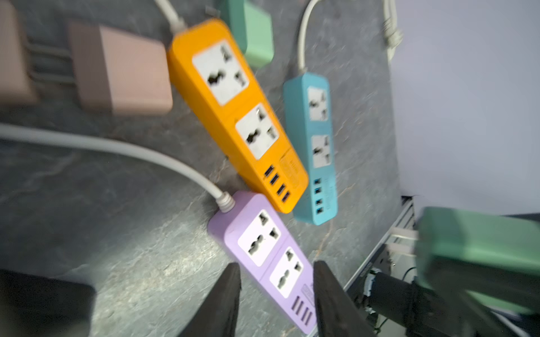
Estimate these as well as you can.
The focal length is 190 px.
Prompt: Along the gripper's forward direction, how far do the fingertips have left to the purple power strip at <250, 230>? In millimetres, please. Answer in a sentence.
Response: Only counting the approach direction, the purple power strip at <250, 230> is forward of the fingertip plane by 56 mm.

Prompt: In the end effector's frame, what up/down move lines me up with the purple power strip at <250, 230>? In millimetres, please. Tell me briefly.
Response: Go 27 mm down.

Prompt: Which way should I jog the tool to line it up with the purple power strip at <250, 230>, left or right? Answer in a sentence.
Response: The side of the gripper that the purple power strip at <250, 230> is on is the left.

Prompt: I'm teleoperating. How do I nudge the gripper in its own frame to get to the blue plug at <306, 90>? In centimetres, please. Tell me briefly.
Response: Shift 3.8 cm right, 6.4 cm up and 15.4 cm forward.

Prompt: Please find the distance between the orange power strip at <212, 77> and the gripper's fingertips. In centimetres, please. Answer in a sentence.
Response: The orange power strip at <212, 77> is located 12.6 cm from the end effector's fingertips.

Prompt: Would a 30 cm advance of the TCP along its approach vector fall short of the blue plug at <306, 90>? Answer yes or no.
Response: No

